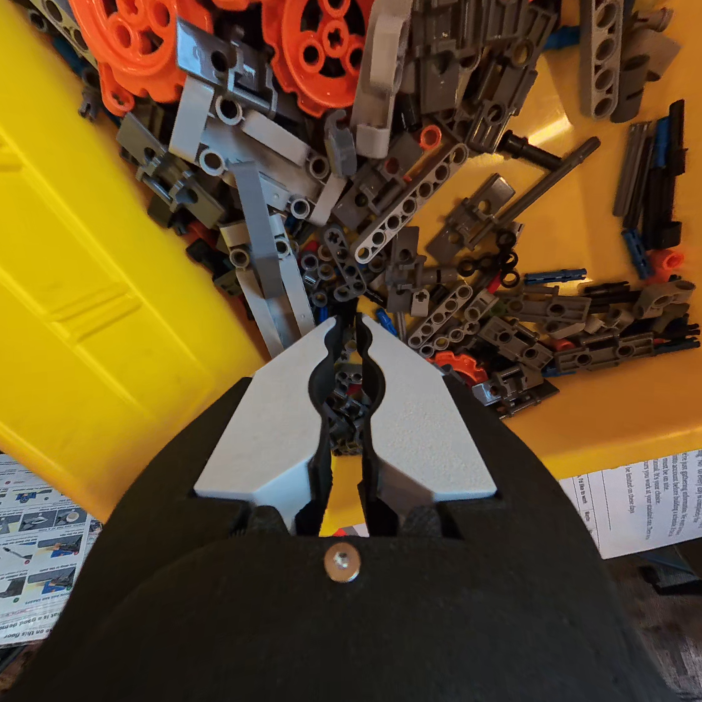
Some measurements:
I'm trying to figure out if point [14, 356] or point [683, 436] is closer to the camera. Which?

Point [14, 356]

Measure how much further back point [520, 249] is relative to point [530, 137].

2.0 centimetres

How far off is point [73, 409] from whoever took this picture?

8.2 centimetres

Along the viewing direction, how far away is point [305, 406]?

8.5 centimetres

